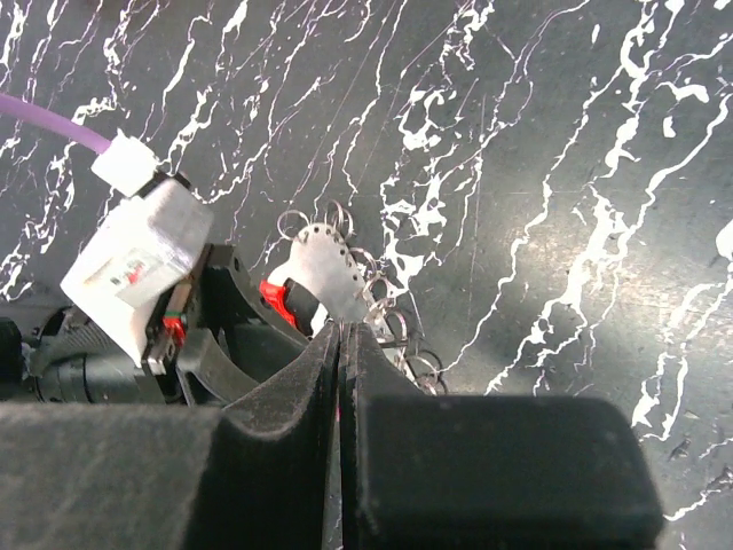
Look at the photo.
1. Camera-to-point (534, 521) range, in centimeters?
Maybe 2.9 cm.
2. Point (54, 214) closer than 80 cm to the lens? Write 1 for yes and 0 for no.
1
3. What's the camera's distance to point (511, 423), in centimeters?
Around 3.4 cm.
4. Can you tell me which is farther away, point (172, 254) or point (215, 347)?
Point (215, 347), I'd say.
5. Depth-wise, how much farther is point (132, 52) than point (529, 445), in centimeters?
My estimate is 37.0 cm.
